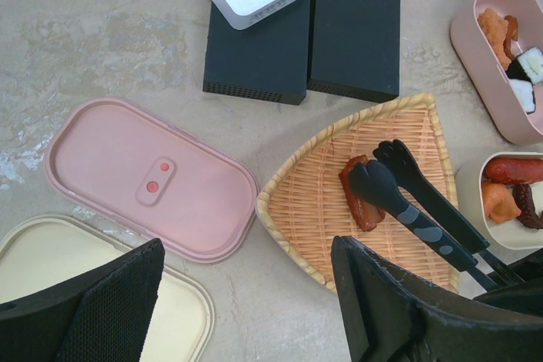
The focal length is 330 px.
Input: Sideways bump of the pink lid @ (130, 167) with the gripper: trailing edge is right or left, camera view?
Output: right
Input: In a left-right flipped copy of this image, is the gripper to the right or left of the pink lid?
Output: left
